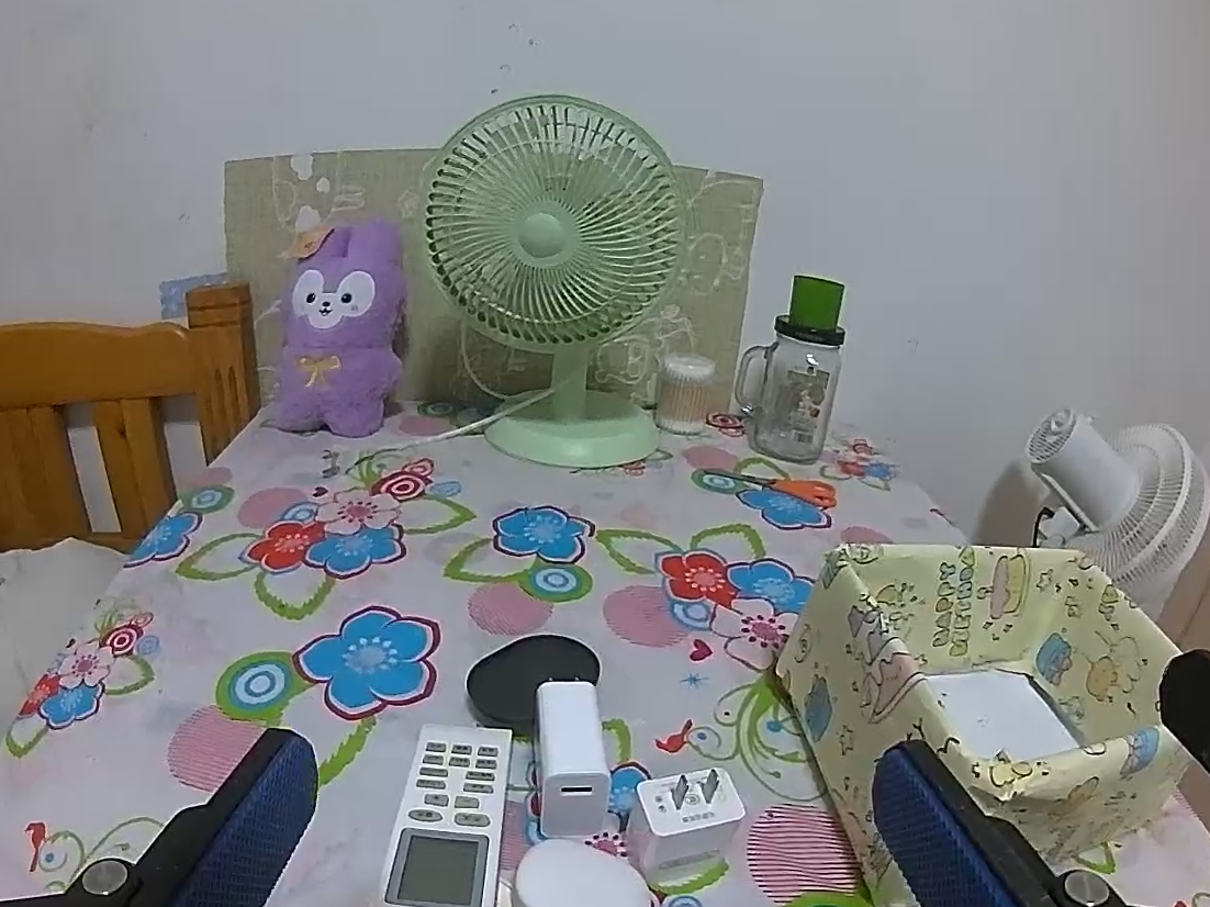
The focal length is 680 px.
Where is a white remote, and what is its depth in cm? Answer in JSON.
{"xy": [433, 902], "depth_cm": 21.6}
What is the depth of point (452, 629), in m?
0.40
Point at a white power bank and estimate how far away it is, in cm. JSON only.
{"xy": [573, 753], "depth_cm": 27.1}
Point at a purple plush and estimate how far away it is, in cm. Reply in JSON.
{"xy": [342, 292], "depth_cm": 60.7}
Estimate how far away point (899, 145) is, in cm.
63.2
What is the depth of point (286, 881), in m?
0.24
